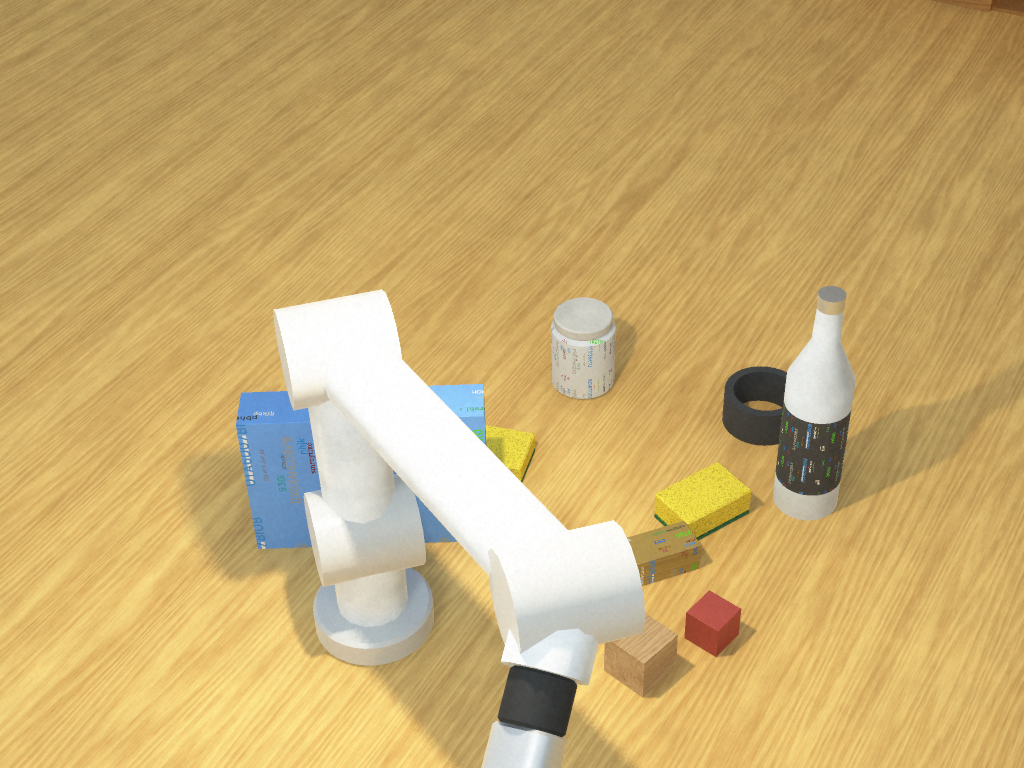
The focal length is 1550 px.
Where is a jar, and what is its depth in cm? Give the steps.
Location: (583, 348)
Endpoints: (583, 298), (583, 398)
Span in the image = 398 - 298 = 100 px
Physical span ~ 12.8 cm
Distance from the camera = focal length * physical span / span in the image = 1550 * 12.8 / 100 = 198.4 cm
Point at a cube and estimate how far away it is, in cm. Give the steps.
Location: (642, 657)
Endpoints: (615, 678), (669, 629)
Span in the image = sqrt((669 - 615)**2 + (678 - 629)**2) = 73 px
Physical span ~ 7.9 cm
Distance from the camera = focal length * physical span / span in the image = 1550 * 7.9 / 73 = 167.7 cm
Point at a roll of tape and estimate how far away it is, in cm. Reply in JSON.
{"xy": [747, 417], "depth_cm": 190.7}
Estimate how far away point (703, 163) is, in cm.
244.2
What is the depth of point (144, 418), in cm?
199.4
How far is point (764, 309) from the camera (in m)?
2.144
